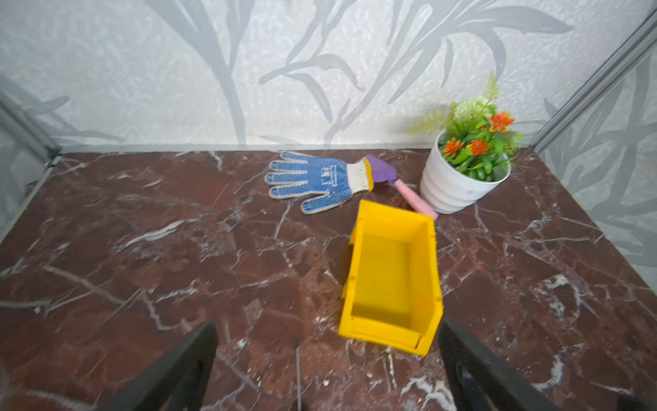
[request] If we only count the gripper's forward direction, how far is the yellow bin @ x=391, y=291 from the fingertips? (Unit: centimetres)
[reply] 21.3
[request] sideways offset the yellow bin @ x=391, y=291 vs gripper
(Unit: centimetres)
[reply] right: 10.5
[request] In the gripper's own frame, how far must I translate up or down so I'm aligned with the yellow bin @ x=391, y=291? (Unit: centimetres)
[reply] down: 20.2
